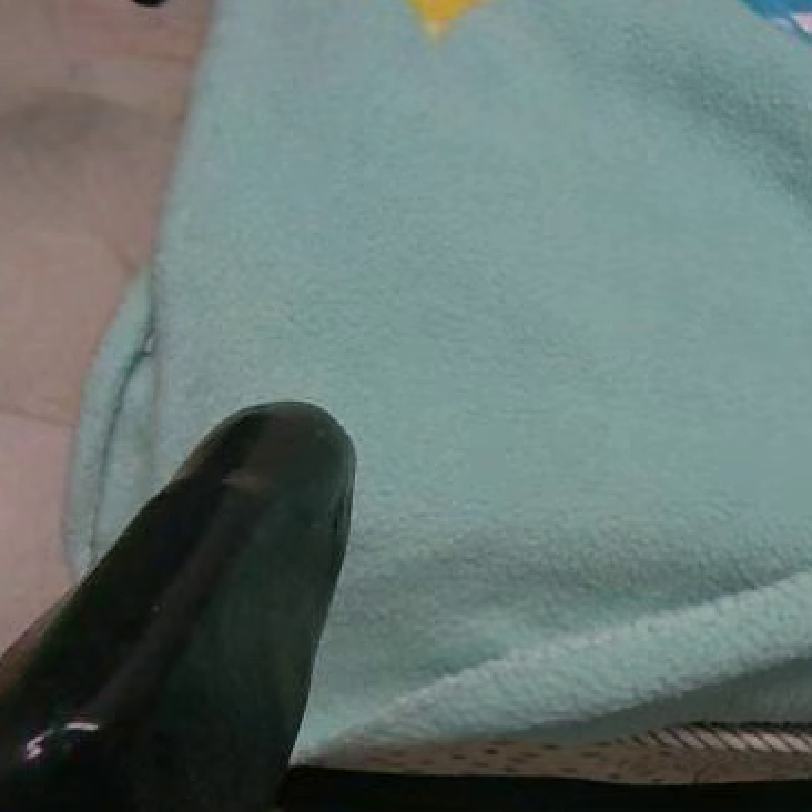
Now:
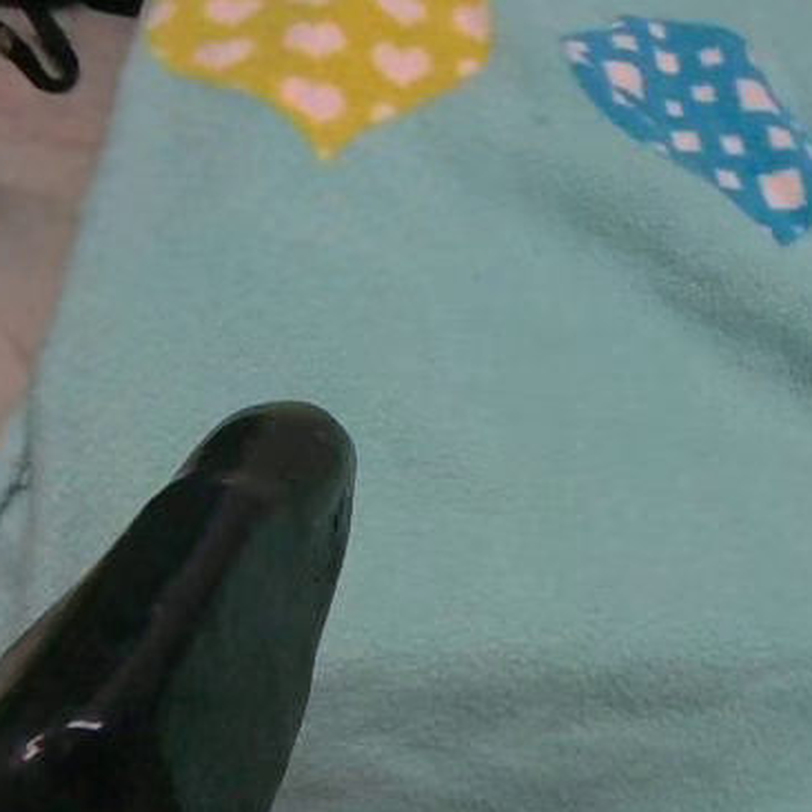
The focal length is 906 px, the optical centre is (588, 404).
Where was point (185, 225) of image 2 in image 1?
[296, 96]
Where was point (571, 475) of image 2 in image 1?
[691, 359]
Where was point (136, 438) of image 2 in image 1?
[254, 306]
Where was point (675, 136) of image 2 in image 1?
[795, 17]
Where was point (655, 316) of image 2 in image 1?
[776, 200]
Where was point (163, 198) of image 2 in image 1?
[273, 69]
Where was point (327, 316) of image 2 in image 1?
[440, 191]
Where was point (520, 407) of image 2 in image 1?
[637, 288]
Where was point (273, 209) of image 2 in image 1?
[384, 82]
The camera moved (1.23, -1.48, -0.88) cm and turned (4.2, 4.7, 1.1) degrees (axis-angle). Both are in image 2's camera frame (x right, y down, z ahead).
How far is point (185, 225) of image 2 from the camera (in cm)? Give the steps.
In image 1: (296, 96)
Lens distortion: small
Without the rotation = (296, 96) rotated by (-4.2, -4.7, -1.1) degrees = (214, 167)
Shift in y = 167 − 225 = -58 px
Pixels from centre = 167 − 404 = -237 px
Depth = (focal length × move down − pixels from centre × move ahead) ÷ shift = (906 × (-1.48) − (-237) × (-0.88)) ÷ (-58) = (-1340.88 − 208.56) ÷ (-58) = -1549.44 ÷ (-58) = 26.7 cm
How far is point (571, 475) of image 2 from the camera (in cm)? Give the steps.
In image 1: (691, 359)
Lens distortion: small
Without the rotation = (691, 359) rotated by (-4.2, -4.7, -1.1) degrees = (616, 424)
Shift in y = 424 − 475 = -51 px
Pixels from centre = 424 − 404 = 20 px
Depth = (focal length × move down − pixels from centre × move ahead) ÷ shift = (906 × (-1.48) − 20 × (-0.88)) ÷ (-51) = (-1340.88 − (-17.6)) ÷ (-51) = -1323.28 ÷ (-51) = 25.9 cm
